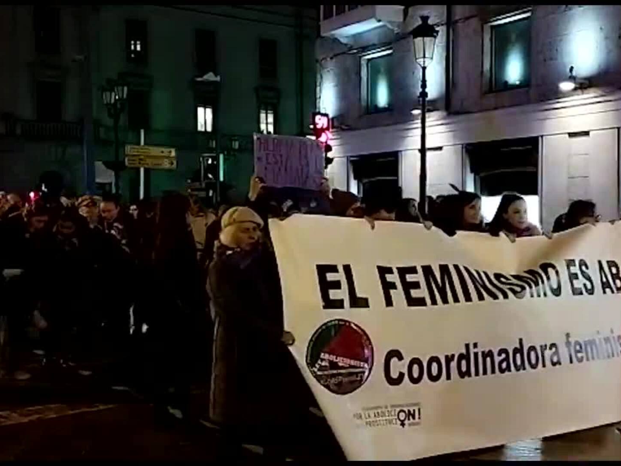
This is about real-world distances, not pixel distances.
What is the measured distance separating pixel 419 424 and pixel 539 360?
96cm

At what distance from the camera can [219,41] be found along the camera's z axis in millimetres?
53365

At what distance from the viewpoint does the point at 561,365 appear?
5.60 meters

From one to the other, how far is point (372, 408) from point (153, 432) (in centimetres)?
316

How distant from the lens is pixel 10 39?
158 ft

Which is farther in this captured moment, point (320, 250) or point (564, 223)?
point (564, 223)

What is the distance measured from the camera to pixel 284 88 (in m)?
55.2

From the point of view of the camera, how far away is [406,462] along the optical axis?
4.97 m

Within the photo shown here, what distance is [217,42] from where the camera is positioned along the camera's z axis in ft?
175

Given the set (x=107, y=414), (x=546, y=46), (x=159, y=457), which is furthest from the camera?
(x=546, y=46)

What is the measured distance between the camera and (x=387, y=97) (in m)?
23.5

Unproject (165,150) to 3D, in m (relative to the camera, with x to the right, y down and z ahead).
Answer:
(-3.05, -1.74, 20.08)

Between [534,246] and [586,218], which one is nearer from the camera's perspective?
[534,246]

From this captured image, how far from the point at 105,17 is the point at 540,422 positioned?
48.1 metres

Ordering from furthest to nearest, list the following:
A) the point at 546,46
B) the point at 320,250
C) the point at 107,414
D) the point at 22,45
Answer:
the point at 22,45 > the point at 546,46 > the point at 107,414 > the point at 320,250

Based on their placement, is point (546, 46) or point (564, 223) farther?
point (546, 46)

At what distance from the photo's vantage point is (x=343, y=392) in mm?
4767

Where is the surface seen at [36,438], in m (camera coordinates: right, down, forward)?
(-2.09, 1.56, 7.28)

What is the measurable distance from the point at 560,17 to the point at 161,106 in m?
35.9

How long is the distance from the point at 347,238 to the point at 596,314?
5.98 feet

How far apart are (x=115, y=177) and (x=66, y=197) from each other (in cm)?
468

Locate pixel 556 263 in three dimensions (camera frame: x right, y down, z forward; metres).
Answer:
(1.52, 0.19, 5.85)

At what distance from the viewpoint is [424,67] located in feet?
54.9
